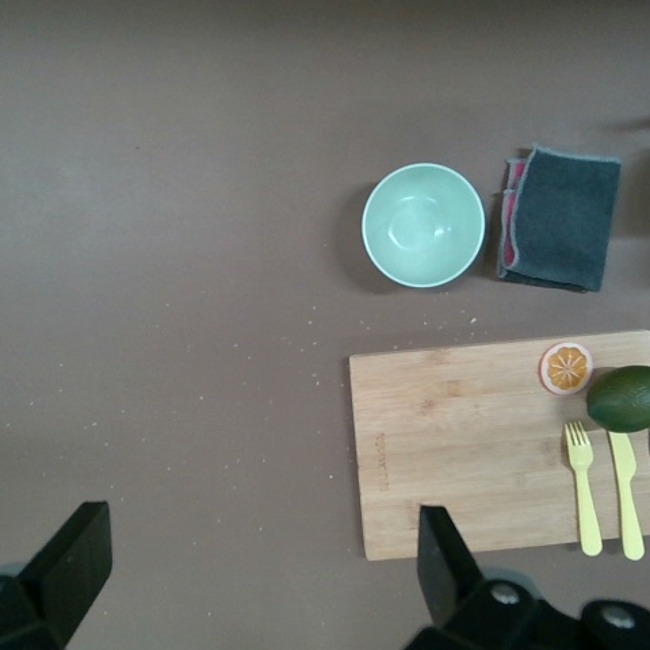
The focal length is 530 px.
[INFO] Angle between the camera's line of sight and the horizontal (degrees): 83°
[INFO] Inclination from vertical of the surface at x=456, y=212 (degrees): 39°
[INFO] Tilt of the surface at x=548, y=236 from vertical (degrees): 75°
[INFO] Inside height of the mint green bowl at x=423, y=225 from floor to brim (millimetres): 40 millimeters
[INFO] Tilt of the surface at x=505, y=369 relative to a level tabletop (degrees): 1°
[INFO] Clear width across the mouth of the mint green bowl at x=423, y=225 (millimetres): 110 millimeters
